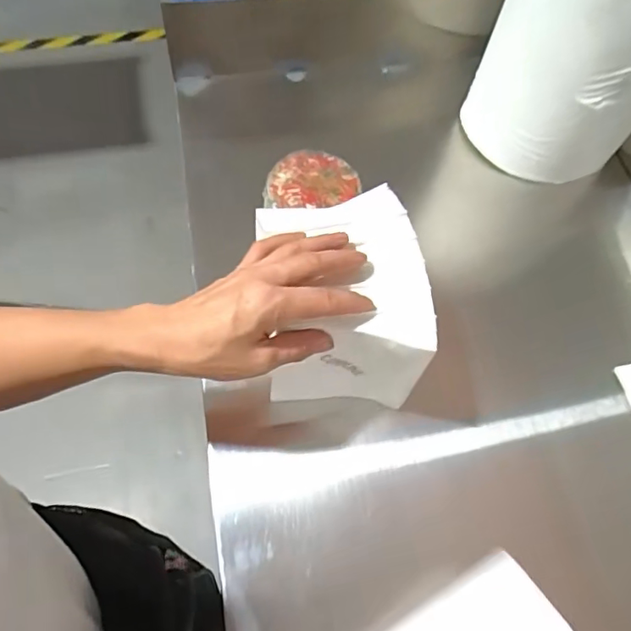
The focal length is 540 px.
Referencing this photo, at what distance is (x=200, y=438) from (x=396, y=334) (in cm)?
108.9

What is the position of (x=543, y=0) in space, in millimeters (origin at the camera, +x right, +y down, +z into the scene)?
(207, -290, 514)

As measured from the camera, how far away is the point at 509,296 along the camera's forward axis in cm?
85.1

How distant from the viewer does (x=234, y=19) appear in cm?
60.0

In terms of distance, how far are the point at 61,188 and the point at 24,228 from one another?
0.181 metres

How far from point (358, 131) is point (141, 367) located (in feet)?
1.869

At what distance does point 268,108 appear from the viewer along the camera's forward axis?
2.398ft

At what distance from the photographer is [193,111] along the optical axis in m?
0.719

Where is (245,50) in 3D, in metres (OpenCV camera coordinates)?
(-0.085, -0.314, 0.641)

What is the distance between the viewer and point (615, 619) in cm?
58.1

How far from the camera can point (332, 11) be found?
2.014 ft

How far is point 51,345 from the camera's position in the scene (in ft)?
1.102

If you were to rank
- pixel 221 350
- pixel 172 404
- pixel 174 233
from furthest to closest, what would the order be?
1. pixel 174 233
2. pixel 172 404
3. pixel 221 350

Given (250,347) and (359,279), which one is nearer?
(250,347)

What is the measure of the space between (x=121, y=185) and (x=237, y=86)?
1184 mm

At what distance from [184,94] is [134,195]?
1.101 m

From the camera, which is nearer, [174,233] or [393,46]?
[393,46]

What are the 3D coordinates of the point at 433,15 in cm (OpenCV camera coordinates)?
(14.3, -37.1, 68.3)

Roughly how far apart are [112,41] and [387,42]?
6.355 feet

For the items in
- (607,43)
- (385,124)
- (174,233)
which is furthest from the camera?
(174,233)

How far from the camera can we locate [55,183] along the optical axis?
1.771m

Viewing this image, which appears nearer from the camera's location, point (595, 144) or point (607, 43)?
point (607, 43)

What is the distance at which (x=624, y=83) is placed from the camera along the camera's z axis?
508 mm
